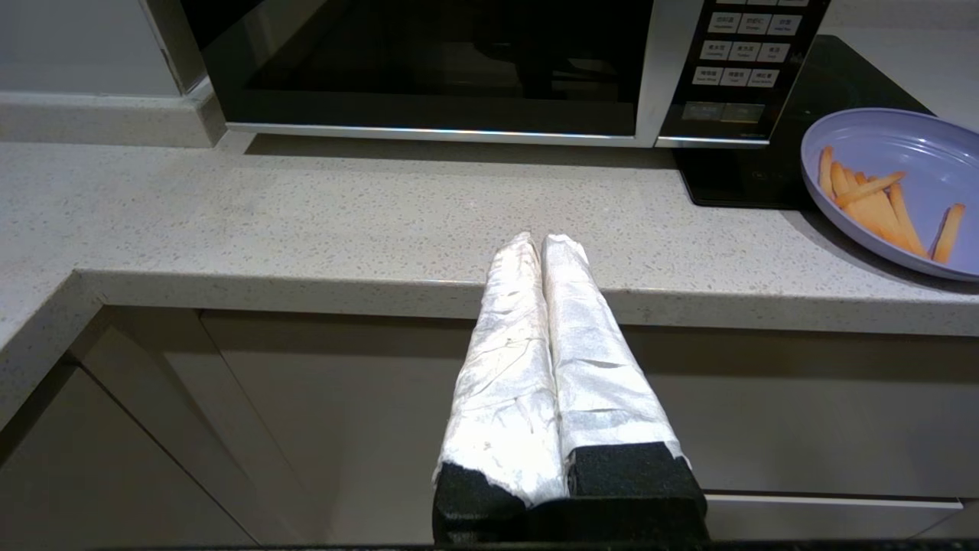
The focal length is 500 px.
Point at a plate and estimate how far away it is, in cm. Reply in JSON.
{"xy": [885, 140], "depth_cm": 46.4}
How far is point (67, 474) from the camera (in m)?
0.382
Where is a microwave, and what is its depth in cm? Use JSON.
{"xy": [620, 73], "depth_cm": 40.0}
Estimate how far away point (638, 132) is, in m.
0.430
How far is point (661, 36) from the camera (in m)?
0.369
